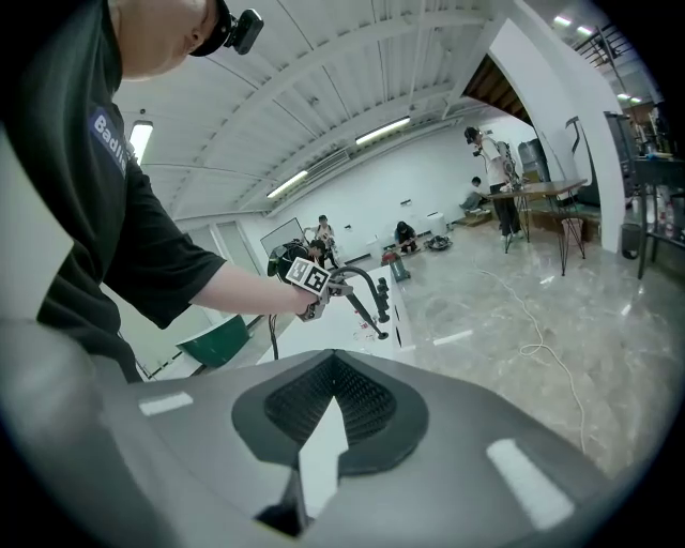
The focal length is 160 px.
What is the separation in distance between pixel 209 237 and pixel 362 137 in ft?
13.40

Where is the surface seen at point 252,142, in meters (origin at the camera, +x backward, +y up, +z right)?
(-2.026, 2.070, -1.414)

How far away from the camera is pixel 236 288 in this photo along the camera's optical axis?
0.29 meters

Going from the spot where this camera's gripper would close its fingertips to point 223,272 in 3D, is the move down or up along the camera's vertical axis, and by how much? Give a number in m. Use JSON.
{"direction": "up", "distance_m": 0.048}

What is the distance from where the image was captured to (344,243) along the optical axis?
16.203 ft

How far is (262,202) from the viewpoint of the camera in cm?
448.3

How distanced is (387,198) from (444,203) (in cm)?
159.3

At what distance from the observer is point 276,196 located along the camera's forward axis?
4.52 m

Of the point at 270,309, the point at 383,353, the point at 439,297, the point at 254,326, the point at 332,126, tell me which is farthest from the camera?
the point at 254,326

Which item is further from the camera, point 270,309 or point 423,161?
point 423,161

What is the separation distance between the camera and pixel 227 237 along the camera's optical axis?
3.74 meters

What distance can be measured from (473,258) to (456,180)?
3.03 metres

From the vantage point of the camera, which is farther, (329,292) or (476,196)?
(476,196)

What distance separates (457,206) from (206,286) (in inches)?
205.18

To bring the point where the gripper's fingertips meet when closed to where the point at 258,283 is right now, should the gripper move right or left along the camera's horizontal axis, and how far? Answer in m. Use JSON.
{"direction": "left", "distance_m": 0.168}

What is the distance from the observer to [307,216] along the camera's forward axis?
4.96m

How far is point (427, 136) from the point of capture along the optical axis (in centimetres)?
327.8

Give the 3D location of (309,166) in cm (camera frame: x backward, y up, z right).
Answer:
(-376.2, 271.3, -76.5)

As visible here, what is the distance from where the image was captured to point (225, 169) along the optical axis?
7.310ft

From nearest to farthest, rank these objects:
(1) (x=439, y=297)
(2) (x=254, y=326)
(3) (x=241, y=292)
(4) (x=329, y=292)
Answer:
(3) (x=241, y=292) → (4) (x=329, y=292) → (1) (x=439, y=297) → (2) (x=254, y=326)

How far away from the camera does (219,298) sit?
26.8cm

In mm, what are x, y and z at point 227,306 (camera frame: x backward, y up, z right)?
(-284, -74, -226)

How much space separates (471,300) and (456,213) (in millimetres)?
3685

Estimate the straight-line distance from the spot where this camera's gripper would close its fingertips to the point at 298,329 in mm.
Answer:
1148

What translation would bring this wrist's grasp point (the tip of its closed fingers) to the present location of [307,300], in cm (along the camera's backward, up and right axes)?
(-30.4, -2.5, -7.5)

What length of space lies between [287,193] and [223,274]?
5.12 meters

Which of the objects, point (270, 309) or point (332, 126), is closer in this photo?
point (270, 309)
